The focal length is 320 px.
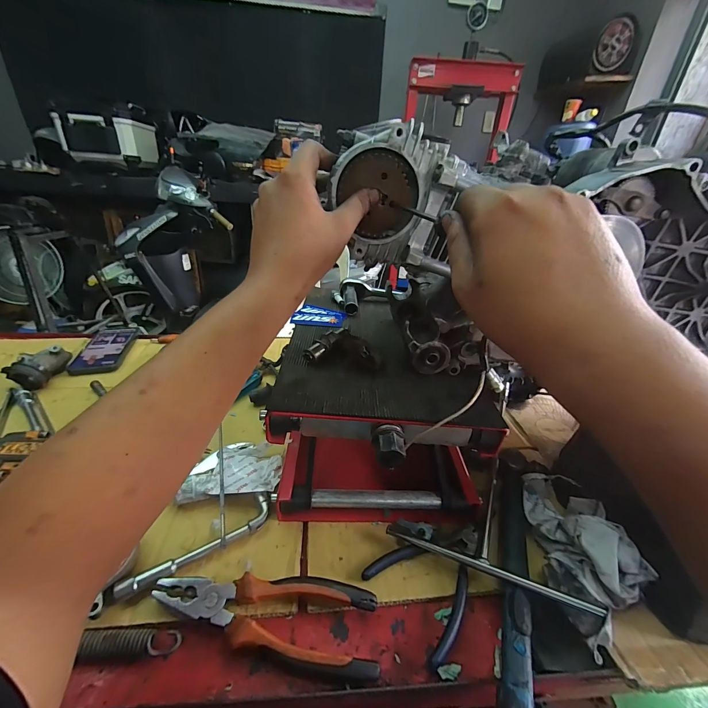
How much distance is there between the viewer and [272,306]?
9.80 inches

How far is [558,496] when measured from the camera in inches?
16.04

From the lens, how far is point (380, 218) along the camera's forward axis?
12.66 inches

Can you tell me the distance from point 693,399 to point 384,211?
268 mm

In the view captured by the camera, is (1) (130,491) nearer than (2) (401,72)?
Yes

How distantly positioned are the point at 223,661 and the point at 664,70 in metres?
2.93

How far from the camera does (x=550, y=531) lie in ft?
1.12

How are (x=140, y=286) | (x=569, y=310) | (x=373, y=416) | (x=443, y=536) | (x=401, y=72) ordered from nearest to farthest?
1. (x=569, y=310)
2. (x=373, y=416)
3. (x=443, y=536)
4. (x=140, y=286)
5. (x=401, y=72)

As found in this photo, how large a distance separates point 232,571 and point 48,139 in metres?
2.83

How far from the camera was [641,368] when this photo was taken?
0.463ft

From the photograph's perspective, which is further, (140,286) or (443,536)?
(140,286)

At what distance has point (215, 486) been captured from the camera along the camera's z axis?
14.84 inches

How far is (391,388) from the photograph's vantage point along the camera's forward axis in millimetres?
339

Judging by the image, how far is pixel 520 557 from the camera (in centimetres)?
32.9

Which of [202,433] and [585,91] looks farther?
[585,91]

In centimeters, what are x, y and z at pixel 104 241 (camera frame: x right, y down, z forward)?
(-166.1, -75.1, 213.7)

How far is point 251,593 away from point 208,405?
18.8 centimetres

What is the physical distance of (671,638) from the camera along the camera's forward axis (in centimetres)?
28.3

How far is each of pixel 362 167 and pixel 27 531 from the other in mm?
346

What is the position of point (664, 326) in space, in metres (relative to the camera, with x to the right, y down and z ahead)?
(0.145, -0.013, 0.150)

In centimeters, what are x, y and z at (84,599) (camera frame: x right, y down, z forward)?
(-15.6, 14.2, 18.6)

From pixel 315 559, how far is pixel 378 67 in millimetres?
2858

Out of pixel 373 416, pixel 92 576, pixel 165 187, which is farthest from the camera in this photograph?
pixel 165 187
